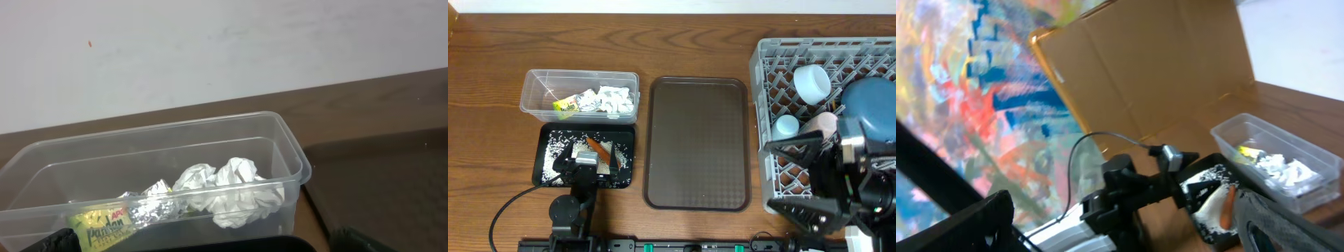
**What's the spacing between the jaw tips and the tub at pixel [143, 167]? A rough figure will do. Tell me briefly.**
The fingertips are 11 inches from the tub at pixel [143, 167].

